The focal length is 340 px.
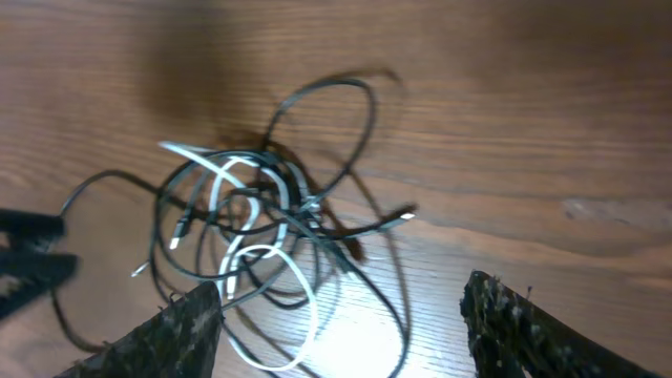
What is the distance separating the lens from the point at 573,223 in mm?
228

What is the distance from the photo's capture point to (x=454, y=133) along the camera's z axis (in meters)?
0.250

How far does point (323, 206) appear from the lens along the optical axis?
287 millimetres

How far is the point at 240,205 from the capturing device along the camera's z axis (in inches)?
12.32

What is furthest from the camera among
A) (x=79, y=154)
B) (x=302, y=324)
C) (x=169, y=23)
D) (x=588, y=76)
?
(x=79, y=154)

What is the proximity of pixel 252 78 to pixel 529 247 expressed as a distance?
0.260 meters

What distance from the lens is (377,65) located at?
0.874 ft

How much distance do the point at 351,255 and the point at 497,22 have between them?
0.669ft

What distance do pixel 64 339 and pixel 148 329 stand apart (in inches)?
18.33

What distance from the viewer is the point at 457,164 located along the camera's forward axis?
0.251 metres

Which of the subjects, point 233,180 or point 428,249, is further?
point 233,180

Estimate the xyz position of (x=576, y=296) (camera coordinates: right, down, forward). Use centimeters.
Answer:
(16.6, 7.4, 23.0)

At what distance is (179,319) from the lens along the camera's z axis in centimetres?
7.2

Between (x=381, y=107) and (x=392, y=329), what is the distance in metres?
0.177

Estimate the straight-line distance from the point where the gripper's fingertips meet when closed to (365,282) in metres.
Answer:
0.190

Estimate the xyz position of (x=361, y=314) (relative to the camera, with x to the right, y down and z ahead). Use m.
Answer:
(0.024, 0.105, 0.280)

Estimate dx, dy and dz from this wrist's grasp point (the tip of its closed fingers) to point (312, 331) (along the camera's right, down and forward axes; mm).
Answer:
(-18, 89, 198)

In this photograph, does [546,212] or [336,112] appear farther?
[336,112]

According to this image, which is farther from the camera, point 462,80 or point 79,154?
point 79,154

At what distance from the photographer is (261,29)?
0.297 meters

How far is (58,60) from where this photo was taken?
1.255ft

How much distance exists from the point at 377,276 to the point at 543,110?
0.558ft

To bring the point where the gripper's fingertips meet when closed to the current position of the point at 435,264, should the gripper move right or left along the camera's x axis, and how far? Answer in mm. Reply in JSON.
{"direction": "right", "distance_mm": 78}

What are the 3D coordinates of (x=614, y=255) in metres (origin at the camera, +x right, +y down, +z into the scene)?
(0.185, 0.045, 0.222)

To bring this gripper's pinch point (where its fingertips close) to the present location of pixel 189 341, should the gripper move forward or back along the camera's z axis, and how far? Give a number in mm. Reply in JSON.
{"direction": "back", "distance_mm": 18}

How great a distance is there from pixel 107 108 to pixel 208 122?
133 mm

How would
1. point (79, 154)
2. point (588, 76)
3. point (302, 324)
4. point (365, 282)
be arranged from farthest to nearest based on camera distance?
point (79, 154), point (302, 324), point (365, 282), point (588, 76)
